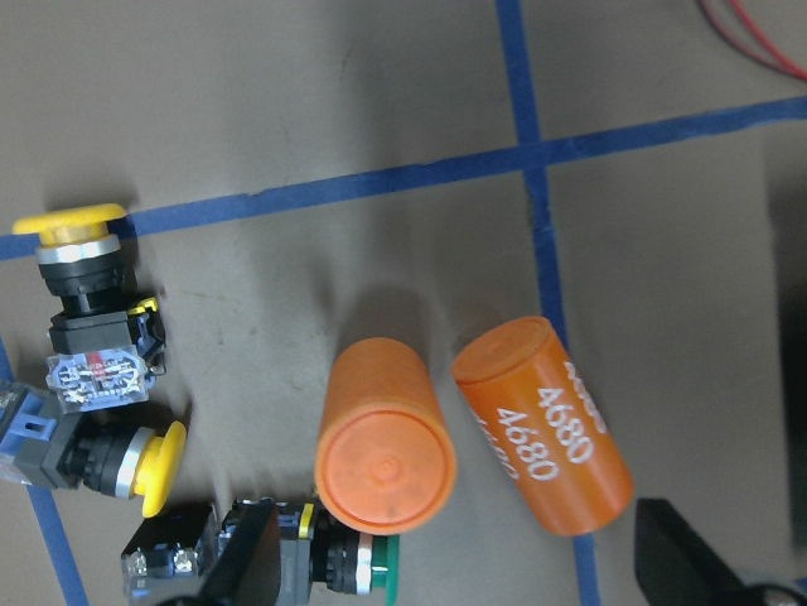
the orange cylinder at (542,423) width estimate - 4 centimeters
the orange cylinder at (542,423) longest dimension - 9 centimeters
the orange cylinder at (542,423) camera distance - 22 centimeters
